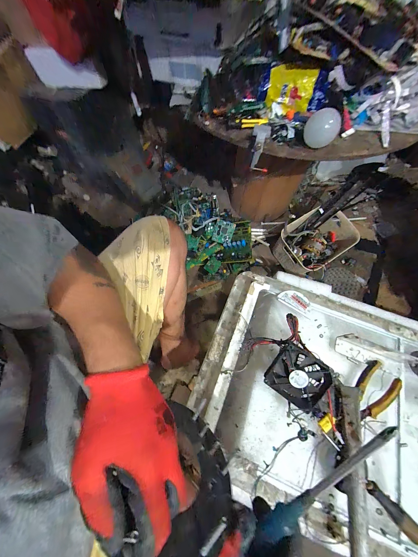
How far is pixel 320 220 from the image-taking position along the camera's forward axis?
0.768 m

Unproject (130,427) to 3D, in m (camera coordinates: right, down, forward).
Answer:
(-0.073, 0.138, 0.175)

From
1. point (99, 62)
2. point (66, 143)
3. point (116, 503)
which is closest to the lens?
point (116, 503)

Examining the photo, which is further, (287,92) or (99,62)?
(99,62)

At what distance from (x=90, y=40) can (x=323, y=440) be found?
123.4cm

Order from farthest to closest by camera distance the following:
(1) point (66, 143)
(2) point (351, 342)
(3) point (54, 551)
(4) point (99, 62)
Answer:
(1) point (66, 143)
(4) point (99, 62)
(2) point (351, 342)
(3) point (54, 551)

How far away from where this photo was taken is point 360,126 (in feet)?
1.468

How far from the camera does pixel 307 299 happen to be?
45.8 cm

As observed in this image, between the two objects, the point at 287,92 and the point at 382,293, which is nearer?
the point at 287,92

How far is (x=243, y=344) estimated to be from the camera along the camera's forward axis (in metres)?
0.415

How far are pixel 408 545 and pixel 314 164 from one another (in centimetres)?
110.7

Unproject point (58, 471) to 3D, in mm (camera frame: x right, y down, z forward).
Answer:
(-151, 194, 191)

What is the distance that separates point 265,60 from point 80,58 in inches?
28.34

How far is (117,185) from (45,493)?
1.099m

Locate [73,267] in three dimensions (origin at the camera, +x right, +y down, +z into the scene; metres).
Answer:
(-0.187, -0.016, 0.261)

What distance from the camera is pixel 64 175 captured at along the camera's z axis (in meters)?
1.065

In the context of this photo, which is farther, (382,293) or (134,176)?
(134,176)

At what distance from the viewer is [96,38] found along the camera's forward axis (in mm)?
596

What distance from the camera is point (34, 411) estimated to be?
204 mm

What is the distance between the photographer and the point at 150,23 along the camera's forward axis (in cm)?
45.7

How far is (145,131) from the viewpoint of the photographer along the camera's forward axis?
1072 mm

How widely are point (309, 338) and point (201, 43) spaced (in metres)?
0.728

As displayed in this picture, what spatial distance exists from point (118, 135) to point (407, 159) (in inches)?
66.25
